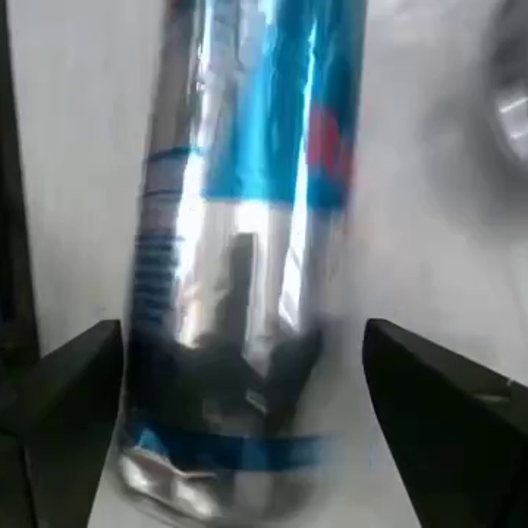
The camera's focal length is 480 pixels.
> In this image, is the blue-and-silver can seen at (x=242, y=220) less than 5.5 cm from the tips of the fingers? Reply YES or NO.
YES
